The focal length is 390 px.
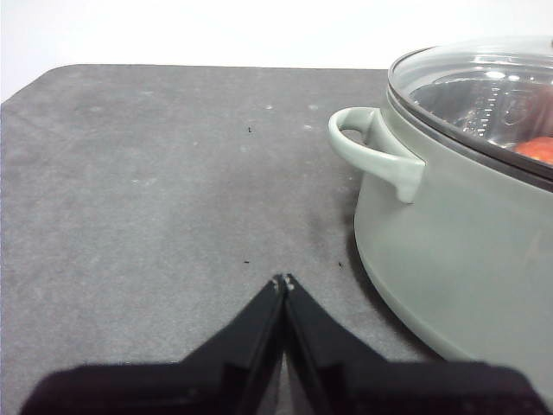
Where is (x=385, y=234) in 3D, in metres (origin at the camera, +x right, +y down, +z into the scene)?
(0.061, 0.016, 0.234)

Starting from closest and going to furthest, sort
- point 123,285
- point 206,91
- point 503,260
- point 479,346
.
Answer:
point 503,260 → point 479,346 → point 123,285 → point 206,91

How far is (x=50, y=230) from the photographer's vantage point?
12.90 inches

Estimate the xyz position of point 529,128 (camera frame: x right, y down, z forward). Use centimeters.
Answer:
(20.0, -6.5, 32.0)

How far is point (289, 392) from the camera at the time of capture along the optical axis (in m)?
0.222

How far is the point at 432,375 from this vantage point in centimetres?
5.5

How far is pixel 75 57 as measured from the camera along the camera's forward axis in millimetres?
706

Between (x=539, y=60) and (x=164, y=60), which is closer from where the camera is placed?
(x=539, y=60)

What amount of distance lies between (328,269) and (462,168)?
0.150 meters

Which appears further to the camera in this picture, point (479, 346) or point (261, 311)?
point (479, 346)

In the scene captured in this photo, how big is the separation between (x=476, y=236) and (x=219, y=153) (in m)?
0.324

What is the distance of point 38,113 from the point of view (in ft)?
1.719

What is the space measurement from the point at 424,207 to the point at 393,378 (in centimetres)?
15.7

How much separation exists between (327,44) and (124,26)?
357 mm

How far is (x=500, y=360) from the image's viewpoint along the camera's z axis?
192mm

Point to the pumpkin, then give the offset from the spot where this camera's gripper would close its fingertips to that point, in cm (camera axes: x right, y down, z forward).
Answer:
[537, 149], offset (17.1, -6.7, 13.2)

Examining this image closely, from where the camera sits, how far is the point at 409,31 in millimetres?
722

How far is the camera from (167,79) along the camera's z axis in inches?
25.88
